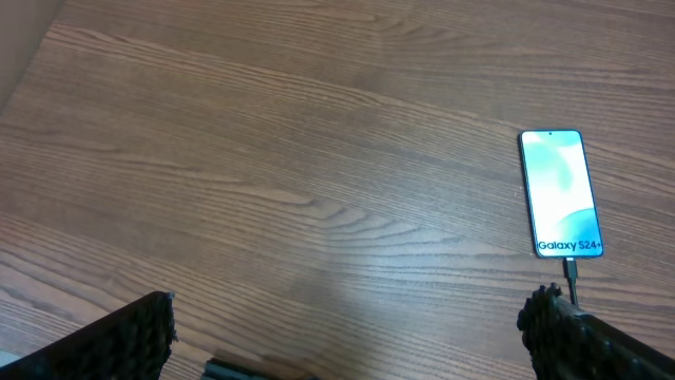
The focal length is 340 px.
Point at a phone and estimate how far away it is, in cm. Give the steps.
Pixel: (563, 214)
Edges: (551, 130), (570, 256)
Size in the image = sqrt((570 - 551)^2 + (256 - 130)^2) = 127 px
Physical size: about 15.6 cm
Distance = focal length * physical size / size in the image = 340 * 15.6 / 127 = 41.8 cm
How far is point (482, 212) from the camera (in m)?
0.413
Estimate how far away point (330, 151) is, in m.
0.440
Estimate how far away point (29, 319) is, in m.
0.402
